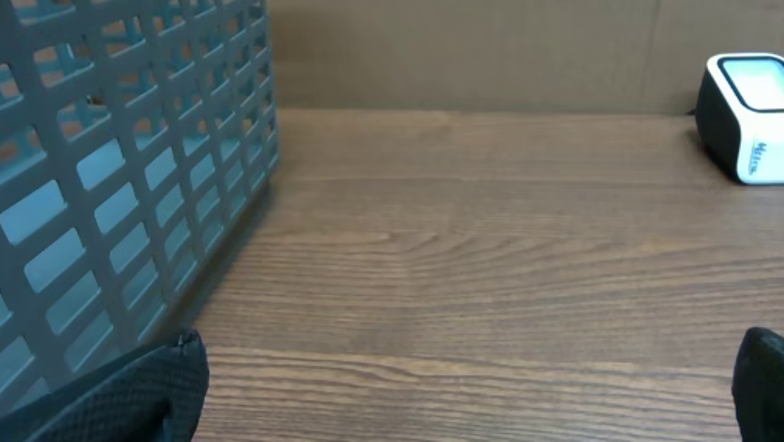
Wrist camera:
1. What's the remaining forward stroke to the basket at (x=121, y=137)? Tell me briefly.
About 0.136 metres.
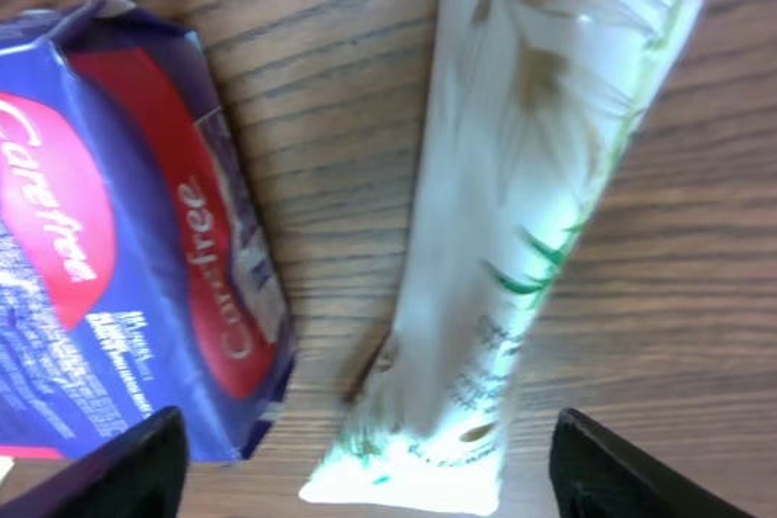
2. What's the remaining forward stroke to the packet at (x=97, y=305)? Tell me briefly.
About 0.028 metres.
